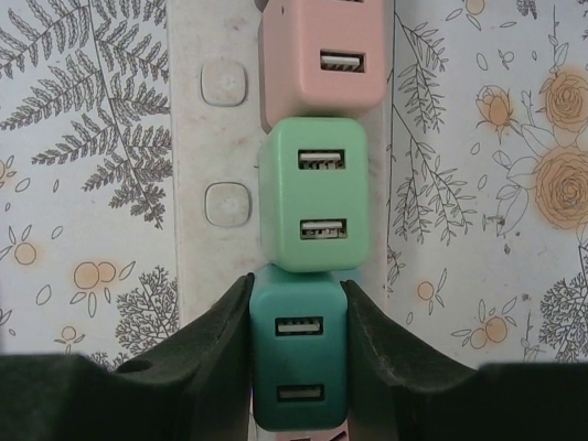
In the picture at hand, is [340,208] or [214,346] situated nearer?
[214,346]

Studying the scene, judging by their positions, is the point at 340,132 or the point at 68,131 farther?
the point at 68,131

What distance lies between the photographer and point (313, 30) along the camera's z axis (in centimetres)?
10.8

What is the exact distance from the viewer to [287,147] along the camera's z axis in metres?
0.110

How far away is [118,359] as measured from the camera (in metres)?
0.179

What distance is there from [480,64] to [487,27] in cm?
1.7

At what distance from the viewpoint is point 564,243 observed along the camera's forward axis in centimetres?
20.9

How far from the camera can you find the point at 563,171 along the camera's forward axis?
20.7 centimetres

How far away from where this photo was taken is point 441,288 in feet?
0.655

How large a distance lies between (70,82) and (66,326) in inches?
3.84

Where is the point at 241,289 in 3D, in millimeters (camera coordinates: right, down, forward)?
(-16, 21, 131)

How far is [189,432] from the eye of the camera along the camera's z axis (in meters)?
0.064

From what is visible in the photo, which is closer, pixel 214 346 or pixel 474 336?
pixel 214 346

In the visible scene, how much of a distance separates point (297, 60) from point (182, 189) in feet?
0.213

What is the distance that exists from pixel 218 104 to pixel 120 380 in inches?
4.85

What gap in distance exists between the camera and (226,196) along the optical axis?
152 millimetres

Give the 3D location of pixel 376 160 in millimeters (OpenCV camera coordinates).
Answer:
(31, -22, 161)

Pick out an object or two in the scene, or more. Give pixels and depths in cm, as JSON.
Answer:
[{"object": "pink plug", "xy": [321, 42], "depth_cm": 10.9}, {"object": "dark teal plug", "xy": [297, 351], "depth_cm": 11.2}, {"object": "light green plug", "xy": [313, 196], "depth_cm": 11.1}]
